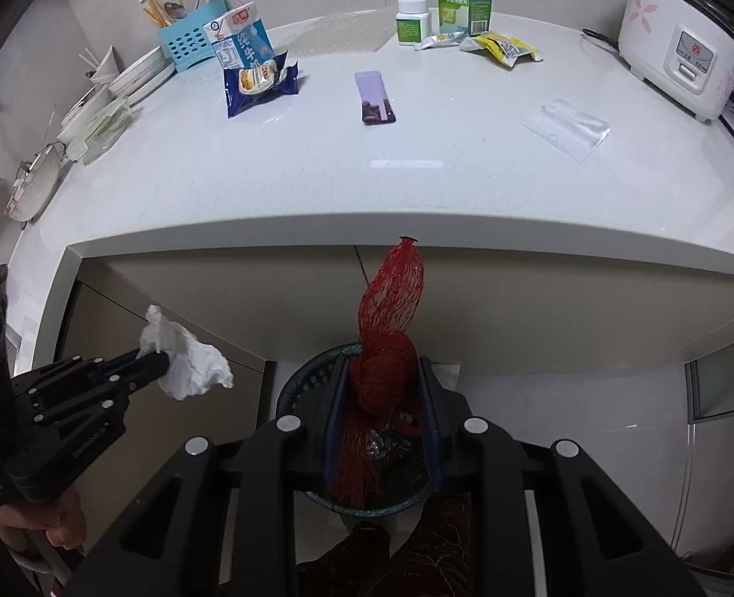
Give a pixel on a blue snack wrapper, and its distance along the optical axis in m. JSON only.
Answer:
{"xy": [259, 84], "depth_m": 0.245}

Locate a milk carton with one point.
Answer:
(242,38)

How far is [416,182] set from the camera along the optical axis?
18.8cm

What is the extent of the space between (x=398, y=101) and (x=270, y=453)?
275 millimetres

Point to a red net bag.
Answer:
(390,315)

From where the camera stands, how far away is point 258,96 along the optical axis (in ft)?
0.844

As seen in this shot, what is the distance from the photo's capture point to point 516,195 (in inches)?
6.81

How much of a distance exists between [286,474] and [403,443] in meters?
0.630

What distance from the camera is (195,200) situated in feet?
0.730

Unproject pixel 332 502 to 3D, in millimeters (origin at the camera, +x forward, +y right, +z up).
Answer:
(396, -58, -316)

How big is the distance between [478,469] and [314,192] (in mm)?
189

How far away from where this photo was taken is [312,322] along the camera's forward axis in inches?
18.93

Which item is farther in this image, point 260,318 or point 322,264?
point 260,318

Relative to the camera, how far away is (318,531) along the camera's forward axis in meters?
0.806

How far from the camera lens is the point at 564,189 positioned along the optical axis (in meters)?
0.170

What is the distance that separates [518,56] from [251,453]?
1.346 ft

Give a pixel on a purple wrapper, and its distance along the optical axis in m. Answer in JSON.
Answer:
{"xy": [376, 98], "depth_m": 0.231}

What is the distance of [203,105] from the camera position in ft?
1.019

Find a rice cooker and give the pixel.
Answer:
(683, 44)

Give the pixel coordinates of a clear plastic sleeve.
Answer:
(566, 127)

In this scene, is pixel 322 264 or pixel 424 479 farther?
pixel 424 479

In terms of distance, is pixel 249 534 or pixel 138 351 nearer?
pixel 249 534

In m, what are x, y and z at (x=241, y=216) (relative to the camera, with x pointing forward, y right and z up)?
(0.203, -0.092, 0.059)
